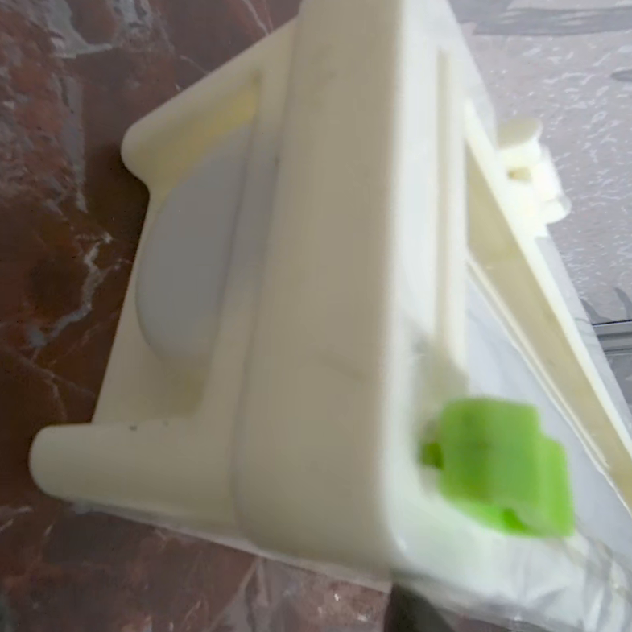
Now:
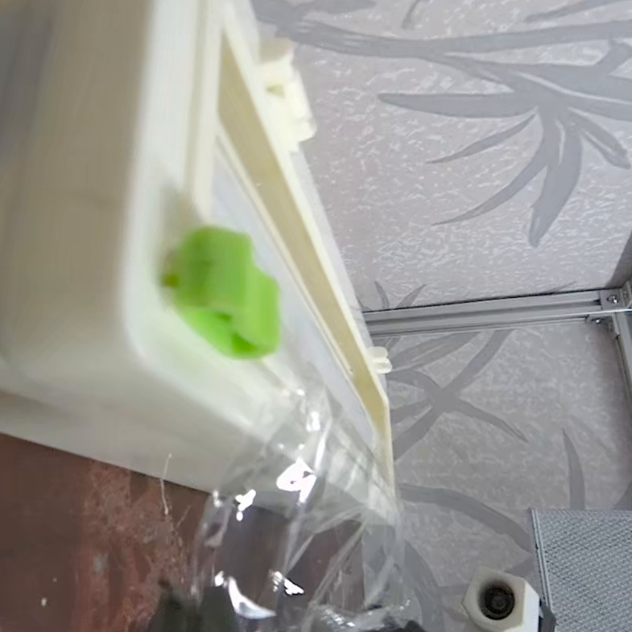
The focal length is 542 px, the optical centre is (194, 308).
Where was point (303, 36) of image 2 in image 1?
[508, 27]
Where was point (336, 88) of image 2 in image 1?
[553, 76]
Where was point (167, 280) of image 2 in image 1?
[428, 458]
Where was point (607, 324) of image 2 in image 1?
out of view
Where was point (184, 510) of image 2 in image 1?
hidden
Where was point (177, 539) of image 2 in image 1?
hidden
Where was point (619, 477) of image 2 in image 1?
out of view
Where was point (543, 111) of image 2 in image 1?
out of view
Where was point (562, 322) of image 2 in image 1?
out of view
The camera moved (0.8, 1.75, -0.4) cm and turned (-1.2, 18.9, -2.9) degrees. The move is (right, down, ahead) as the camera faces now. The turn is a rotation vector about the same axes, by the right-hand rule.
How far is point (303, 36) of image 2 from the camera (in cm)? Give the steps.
In image 1: (508, 27)
Lens distortion: small, but non-square pixels can throw off triangulation
Estimated depth ≈ 42.1 cm
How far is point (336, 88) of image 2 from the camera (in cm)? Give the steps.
In image 1: (553, 76)
Lens distortion: small, but non-square pixels can throw off triangulation
Estimated depth ≈ 46.8 cm
